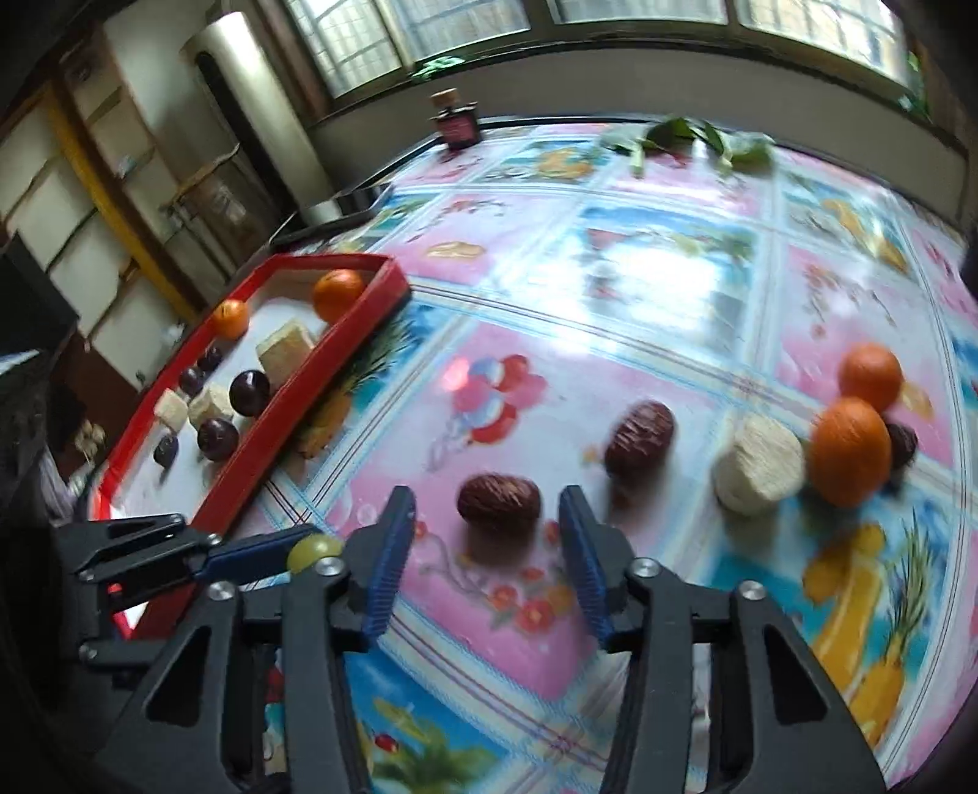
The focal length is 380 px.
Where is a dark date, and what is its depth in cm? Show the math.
Pixel: (490, 500)
Opposite edges: (458, 495), (541, 508)
Apparent size = √((541 − 458)² + (508 − 495)²) = 84 px
True size ≈ 2.8 cm
Distance from the camera = focal length × true size ÷ apparent size = 380 × 2.8 ÷ 84 = 12.7 cm
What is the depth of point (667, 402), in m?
0.137
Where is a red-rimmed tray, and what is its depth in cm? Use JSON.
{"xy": [212, 502], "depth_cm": 14.3}
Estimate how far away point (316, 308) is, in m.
0.219
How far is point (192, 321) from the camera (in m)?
1.554
